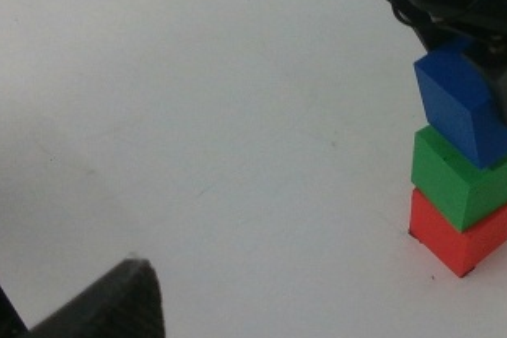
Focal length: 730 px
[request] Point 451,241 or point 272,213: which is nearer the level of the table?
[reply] point 272,213
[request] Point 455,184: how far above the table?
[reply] around 9.3 cm
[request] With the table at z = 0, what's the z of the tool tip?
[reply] around 32.1 cm
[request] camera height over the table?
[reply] around 43.2 cm
